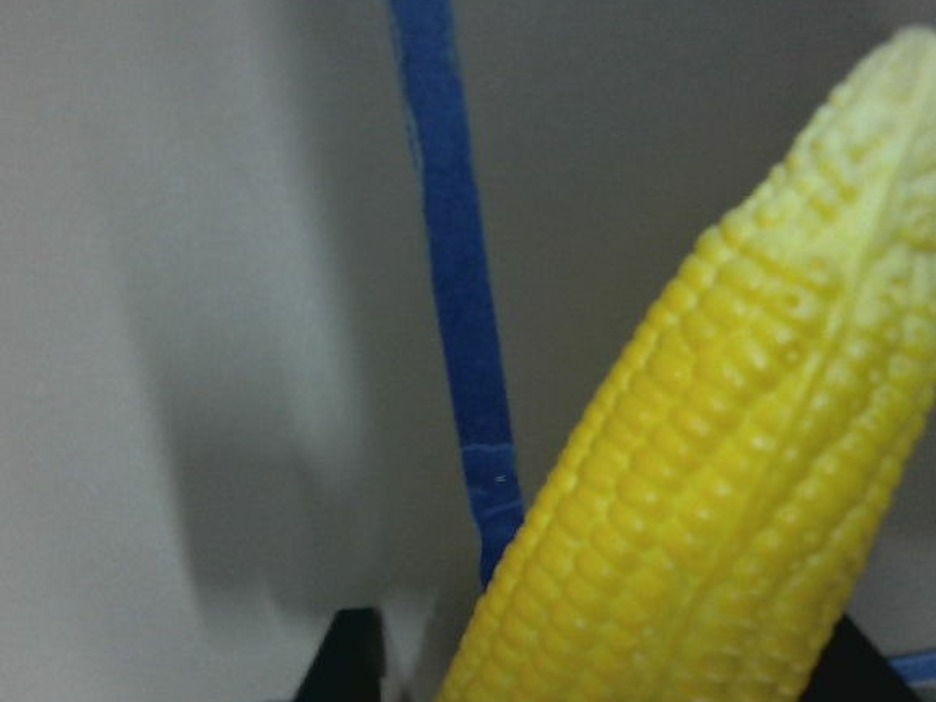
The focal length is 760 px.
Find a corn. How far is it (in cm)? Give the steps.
Location: (729, 453)
Edge pixels: (619, 359), (893, 493)
Span in pixels = sqrt((893 - 619)^2 + (493 - 359)^2) = 305 px
Real span: about 4.3 cm
Distance = focal length * real span / span in pixels = 760 * 4.3 / 305 = 10.7 cm
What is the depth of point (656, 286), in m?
0.142
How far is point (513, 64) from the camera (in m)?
0.129
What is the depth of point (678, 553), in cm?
10.5
